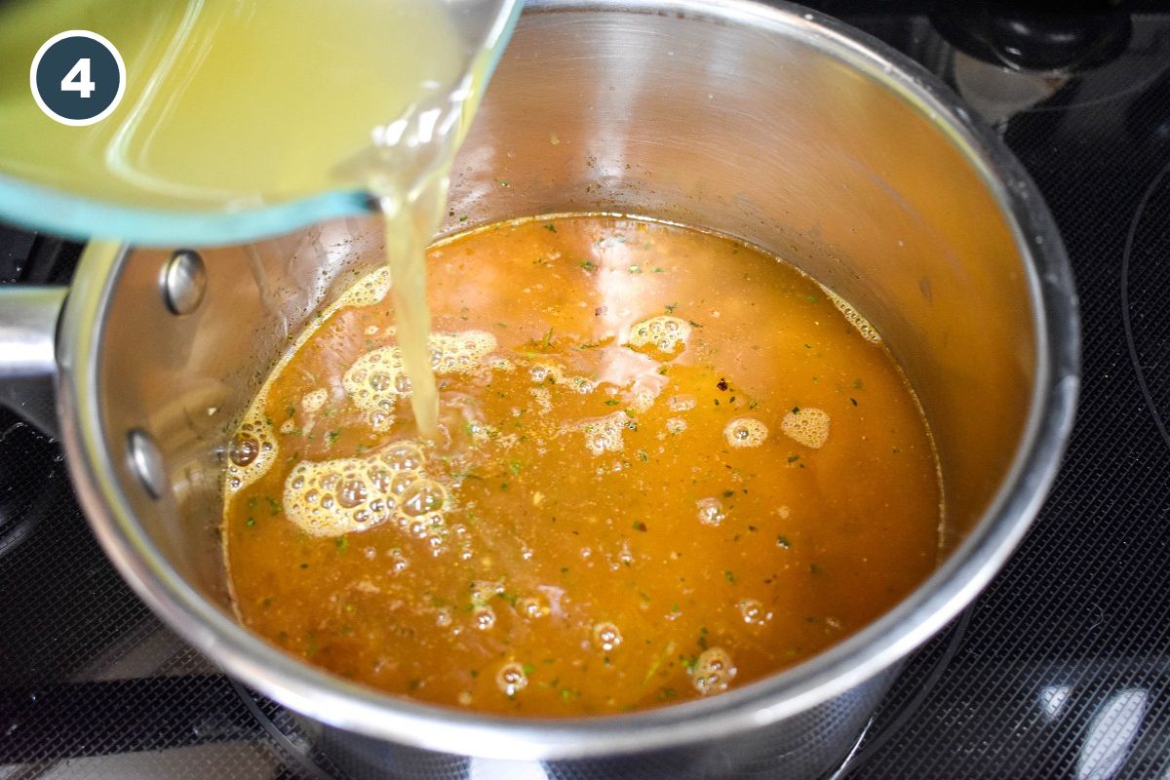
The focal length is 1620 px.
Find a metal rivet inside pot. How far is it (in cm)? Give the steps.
Location: (146, 462)
Edge pixels: (134, 429), (159, 496)
Apparent span = √((159 - 134)² + (496 - 429)²) = 72 px
True span ≈ 1.3 cm
Distance from the camera = focal length · true span / apparent span = 1620 · 1.3 / 72 = 29.2 cm
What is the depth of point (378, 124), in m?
0.292
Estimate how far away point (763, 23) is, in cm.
32.7
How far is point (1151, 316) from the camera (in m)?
0.353
